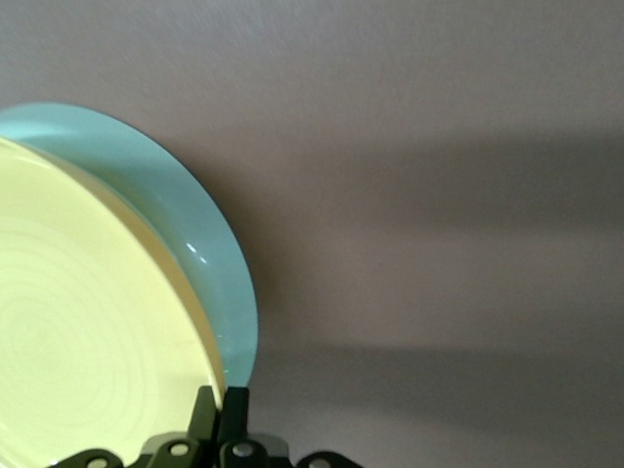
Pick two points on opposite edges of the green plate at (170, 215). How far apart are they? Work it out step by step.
Actual size ≈ 13.2 cm
Opposite edges: (40, 103), (258, 332)
Apparent size = √((258 - 40)² + (332 - 103)²) = 316 px
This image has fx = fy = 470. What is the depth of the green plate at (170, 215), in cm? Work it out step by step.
Depth = focal length × actual size / apparent size = 470 × 13.2 / 316 = 19.6 cm
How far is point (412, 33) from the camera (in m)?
0.147
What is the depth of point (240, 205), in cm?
18.4
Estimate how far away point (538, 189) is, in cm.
15.1
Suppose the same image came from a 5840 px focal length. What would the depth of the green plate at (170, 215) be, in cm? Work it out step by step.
Depth = focal length × actual size / apparent size = 5840 × 13.2 / 316 = 243.9 cm
